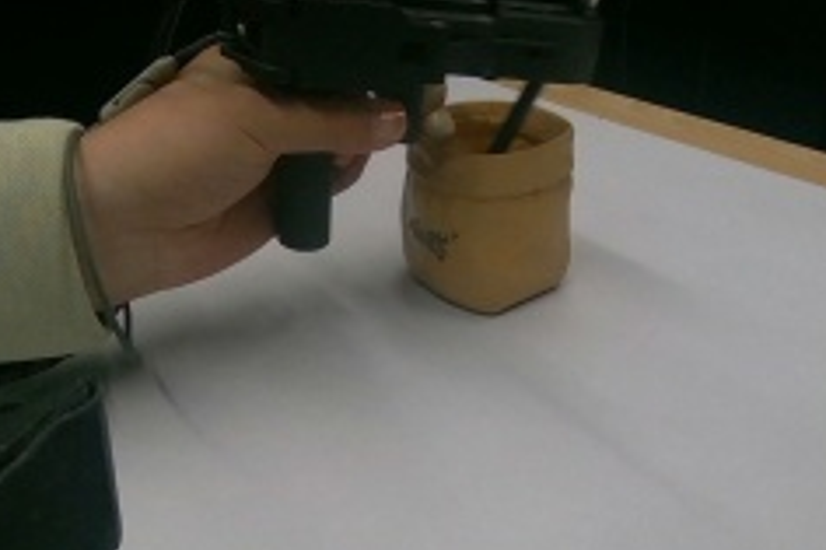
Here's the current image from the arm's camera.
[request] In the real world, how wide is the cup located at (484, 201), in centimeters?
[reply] 7.4
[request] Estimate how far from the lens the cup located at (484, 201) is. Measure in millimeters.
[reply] 322
